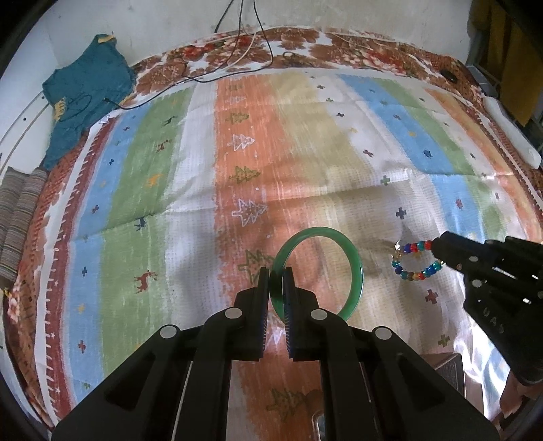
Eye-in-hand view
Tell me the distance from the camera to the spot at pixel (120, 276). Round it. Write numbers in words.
Twenty centimetres

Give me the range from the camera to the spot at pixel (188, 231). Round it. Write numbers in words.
Twenty-three centimetres

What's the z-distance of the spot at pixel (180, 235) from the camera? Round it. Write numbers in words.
Twenty-three centimetres

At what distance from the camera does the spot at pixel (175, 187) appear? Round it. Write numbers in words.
Twenty-six centimetres

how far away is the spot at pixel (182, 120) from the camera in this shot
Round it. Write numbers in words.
Thirty-four centimetres

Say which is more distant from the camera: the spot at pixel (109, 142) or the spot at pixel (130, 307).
The spot at pixel (109, 142)

